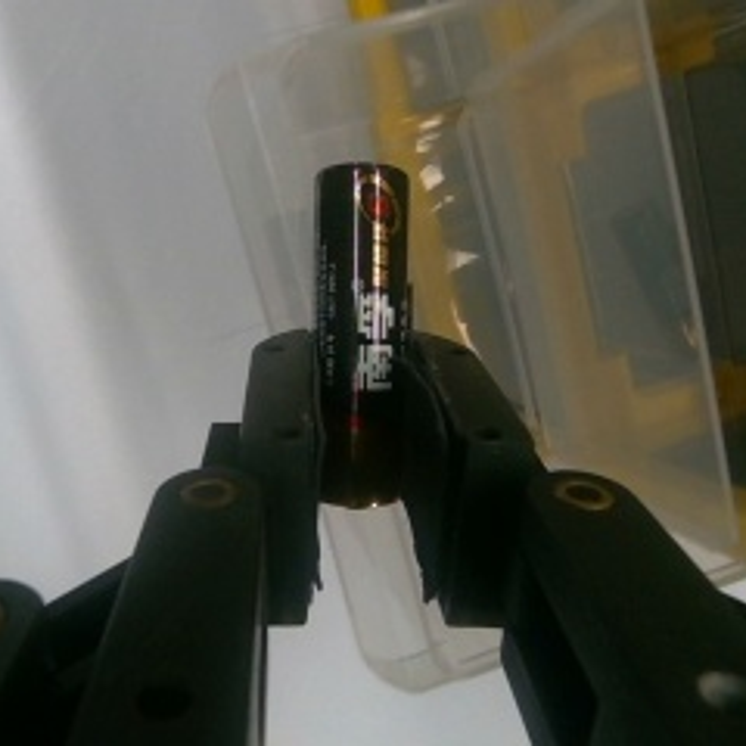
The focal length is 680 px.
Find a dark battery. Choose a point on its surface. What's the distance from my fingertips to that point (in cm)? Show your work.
Where the fingertips would meet: at (356, 412), depth ≈ 11.2 cm
Dark battery: at (374, 253), depth ≈ 8.3 cm
Forward = object depth − fingertip depth = 8.3 − 11.2 = -2.9 cm
Right of the fingertips ≈ 0.0 cm
Down from the fingertips ≈ -2.1 cm
Distance = √(forward² + right² + down²) = √((-2.9)² + 0.0² + (-2.1)²) = 3.6 cm
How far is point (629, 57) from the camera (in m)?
0.160
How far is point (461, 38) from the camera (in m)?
0.206
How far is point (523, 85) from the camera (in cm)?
19.1
